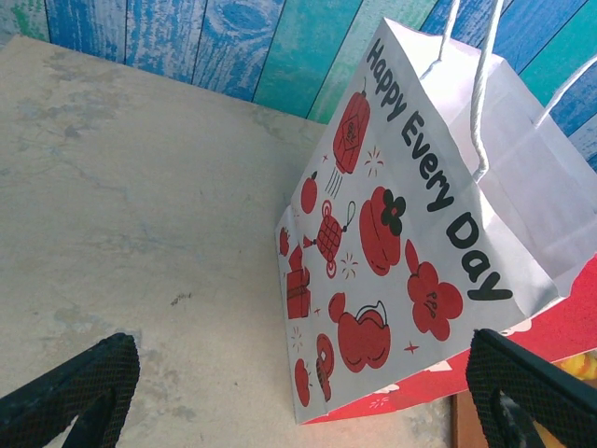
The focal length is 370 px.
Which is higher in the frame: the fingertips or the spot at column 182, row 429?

The fingertips.

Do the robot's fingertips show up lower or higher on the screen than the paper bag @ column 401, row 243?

Lower.

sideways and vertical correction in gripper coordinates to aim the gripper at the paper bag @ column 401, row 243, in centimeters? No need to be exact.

Right: 6cm, down: 3cm.

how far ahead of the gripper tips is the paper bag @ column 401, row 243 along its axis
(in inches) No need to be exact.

Roughly 5in.

